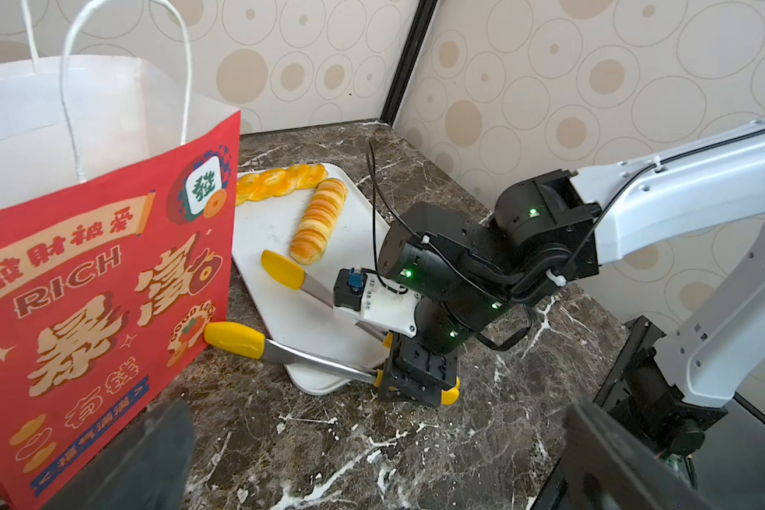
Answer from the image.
Is the paper bag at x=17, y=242 right of the gripper or left of it? To line up with the paper bag, the gripper must shift left.
From the tips of the fingers, how far is it to the white tray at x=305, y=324, in inches? A rough figure will do. The white tray is located 17 inches from the end effector's fingertips.
How far forward is the paper bag, measured from the fingertips along where the gripper points, in inches? A rough figure will do. The gripper's remaining advance to be level with the paper bag is 4 inches.
